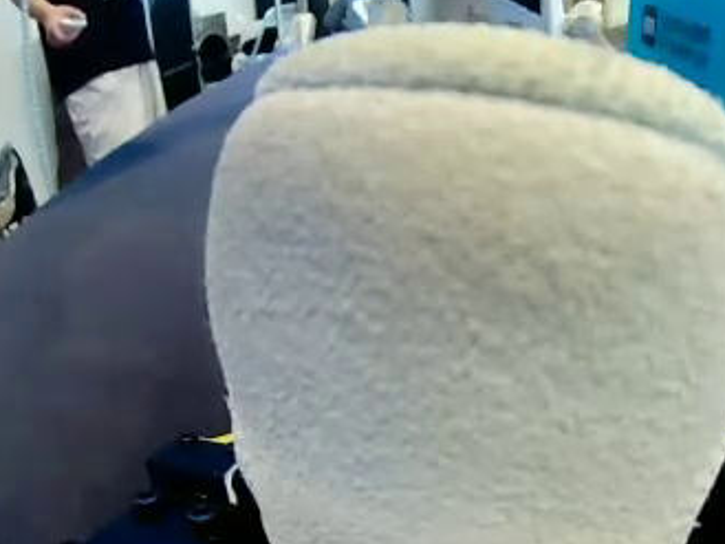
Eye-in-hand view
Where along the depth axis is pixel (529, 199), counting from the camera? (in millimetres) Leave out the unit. 41
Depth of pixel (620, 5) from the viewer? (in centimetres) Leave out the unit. 218.4
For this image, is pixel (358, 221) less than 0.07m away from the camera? yes
